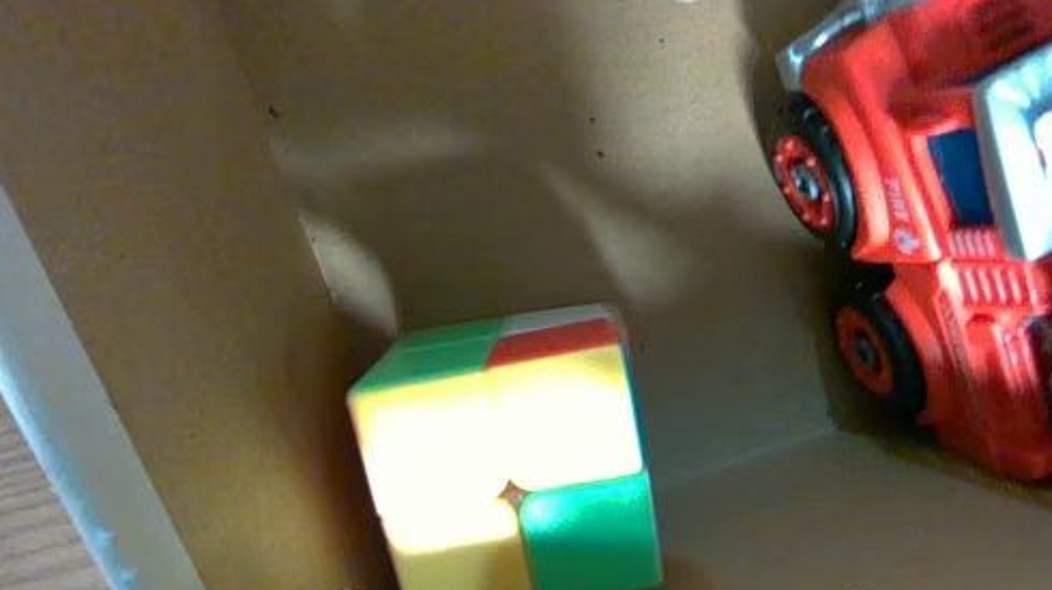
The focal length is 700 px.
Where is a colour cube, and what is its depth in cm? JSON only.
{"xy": [490, 404], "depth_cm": 12.4}
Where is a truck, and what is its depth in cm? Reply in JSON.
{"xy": [1010, 134], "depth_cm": 10.2}
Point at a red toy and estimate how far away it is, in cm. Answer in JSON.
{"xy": [950, 342], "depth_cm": 13.5}
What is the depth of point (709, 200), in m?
0.165
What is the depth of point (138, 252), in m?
0.089
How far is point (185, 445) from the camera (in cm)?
8.6
